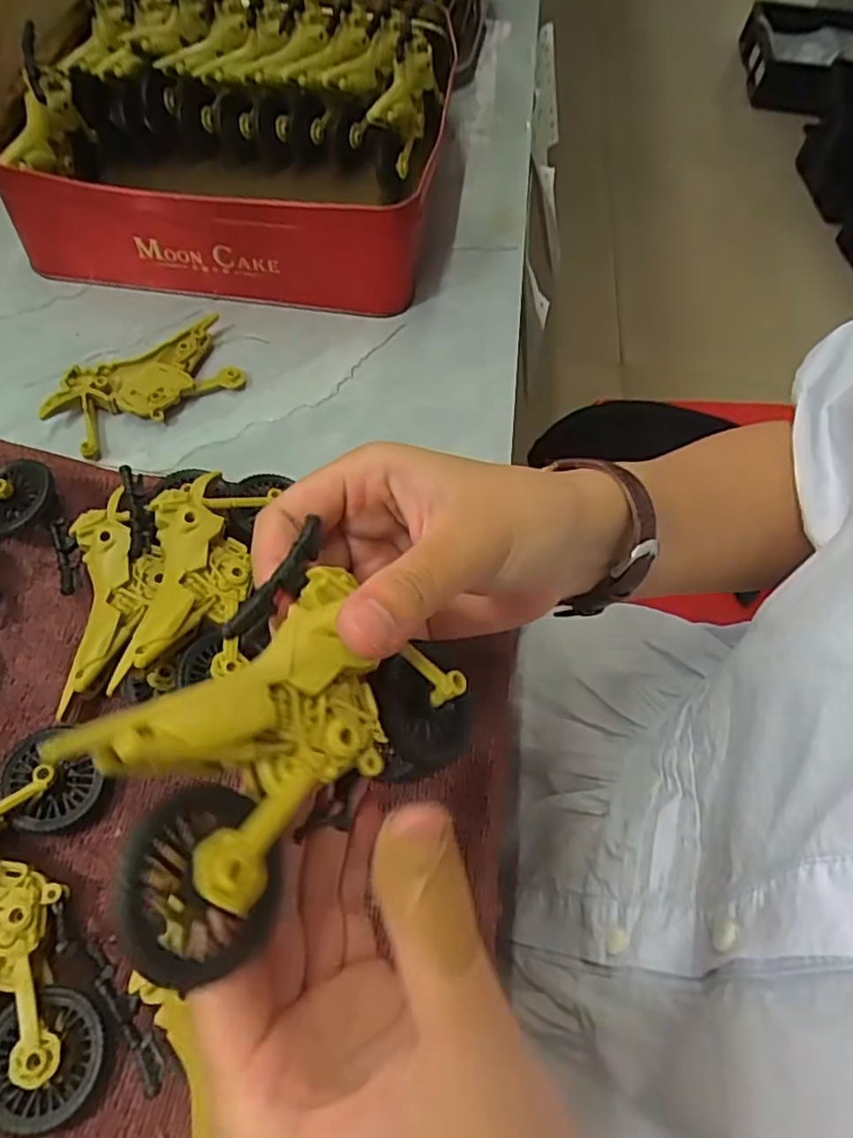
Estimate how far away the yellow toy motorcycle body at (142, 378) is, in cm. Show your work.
Endpoints: (39, 417), (214, 331)
Actual span ~ 10.2 cm
Span in pixels = sqrt((214 - 39)**2 + (417 - 331)**2) = 195 px
Focal length ~ 680 px
Depth = focal length * actual span / span in pixels = 680 * 10.2 / 195 = 35.6 cm
